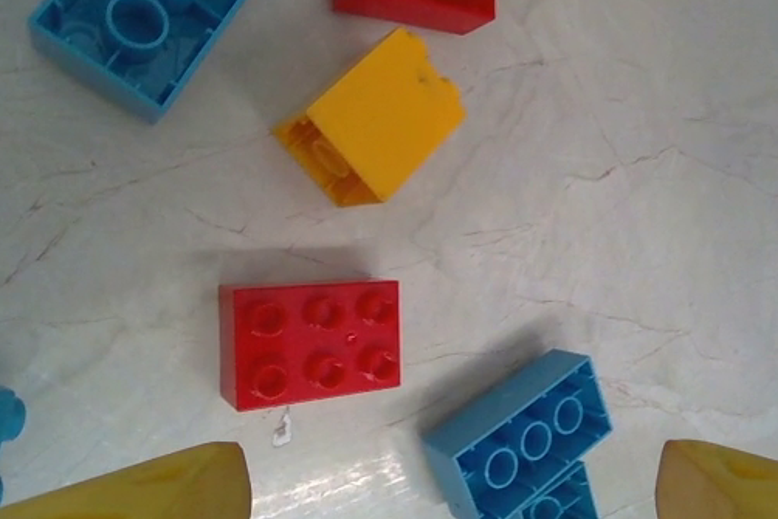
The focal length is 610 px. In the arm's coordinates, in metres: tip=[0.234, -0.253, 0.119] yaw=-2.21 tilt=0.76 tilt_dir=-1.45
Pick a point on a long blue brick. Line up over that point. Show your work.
Long blue brick: pixel (148, 2)
Spot straight below the gripper: (277, 392)
Offset right in the image ≈ -0.033 m
Offset up in the image ≈ 0.094 m
Image right, in the arm's axes = (cos(yaw), sin(yaw)) = (cos(-2.21), sin(-2.21)) = (-0.597, -0.803)
Image up, in the arm's axes = (-sin(yaw), cos(yaw)) = (0.803, -0.597)
Move = offset right · image right + offset up · image up = -0.033 · (-0.597, -0.803) + 0.094 · (0.803, -0.597) = (0.095, -0.030) m
New position = tip + move = (0.234, -0.253) + (0.095, -0.030) = (0.329, -0.283) m
Length of the move = √(0.095² + (-0.030)²) = 0.100 m
Lined up to begin with (within 0.02 m)? 0.100 ≥ 0.02, so no
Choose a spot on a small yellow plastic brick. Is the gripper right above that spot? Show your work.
Small yellow plastic brick: pixel (391, 110)
Spot straight below the gripper: (277, 392)
Offset right in the image ≈ 0.025 m
Offset up in the image ≈ 0.075 m
Image right, in the arm's axes = (cos(yaw), sin(yaw)) = (cos(-2.21), sin(-2.21)) = (-0.597, -0.803)
Image up, in the arm's axes = (-sin(yaw), cos(yaw)) = (0.803, -0.597)
Move = offset right · image right + offset up · image up = 0.025 · (-0.597, -0.803) + 0.075 · (0.803, -0.597) = (0.045, -0.065) m
New position = tip + move = (0.234, -0.253) + (0.045, -0.065) = (0.279, -0.318) m
Length of the move = √(0.045² + (-0.065)²) = 0.079 m
Lined up (within 0.02 m)? 0.079 ≥ 0.02, so no
